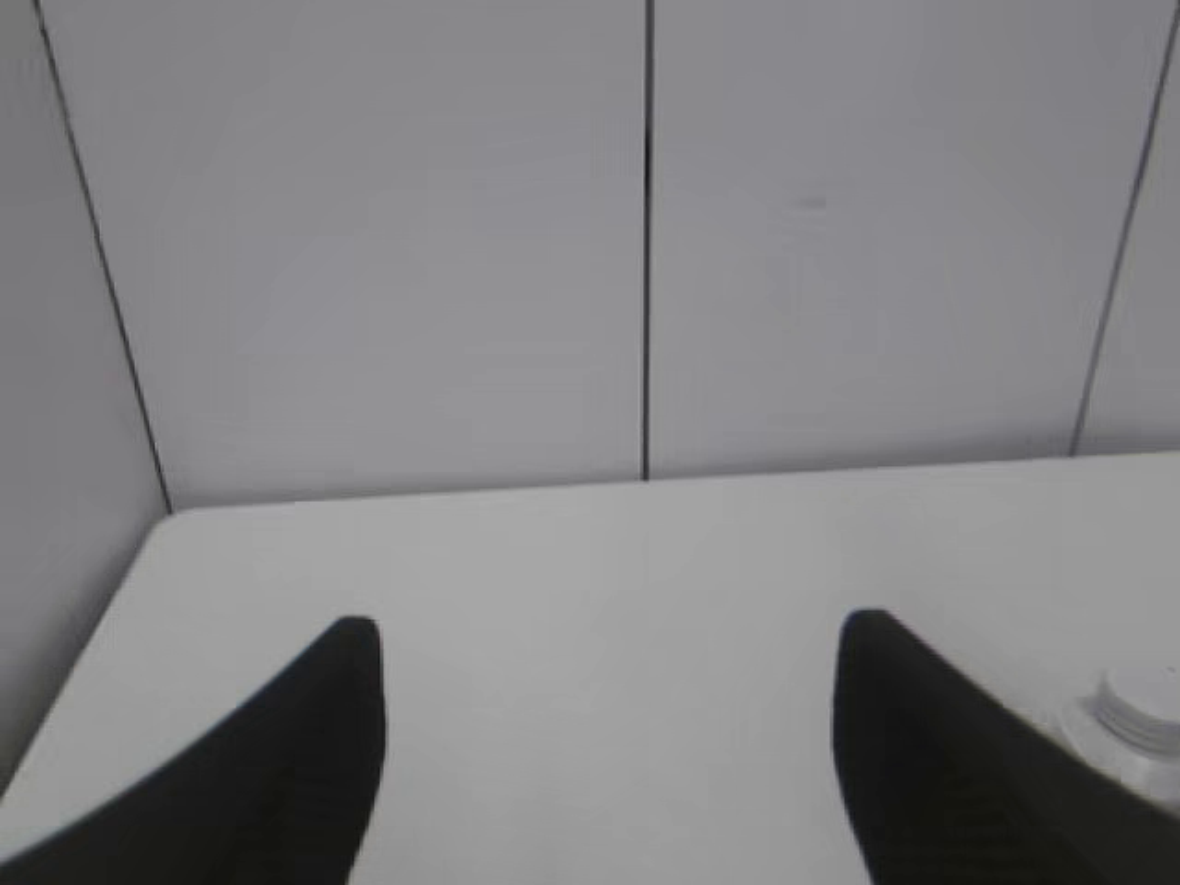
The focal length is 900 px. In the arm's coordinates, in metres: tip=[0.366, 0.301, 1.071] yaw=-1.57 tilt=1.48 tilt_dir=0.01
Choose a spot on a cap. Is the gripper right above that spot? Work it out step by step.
Cap: at (1140, 707)
Where the gripper would land: below the picture
Gap right in the picture ≈ 0.208 m
Gap up in the picture ≈ 0.187 m
Picture right, in the arm's axes = (cos(yaw), sin(yaw)) = (cos(-1.57), sin(-1.57)) = (0.001, -1.000)
Picture up, in the arm's axes = (-sin(yaw), cos(yaw)) = (1.000, 0.001)
Move = gap right × picture right + gap up × picture up = 0.208 × (0.001, -1.000) + 0.187 × (1.000, 0.001) = (0.187, -0.208) m
Target = tip + move = (0.366, 0.301) + (0.187, -0.208) = (0.553, 0.093) m
Distance to move = √(0.187² + (-0.208)²) = 0.280 m
Lined up (within 0.02 m)? 0.280 ≥ 0.02, so no
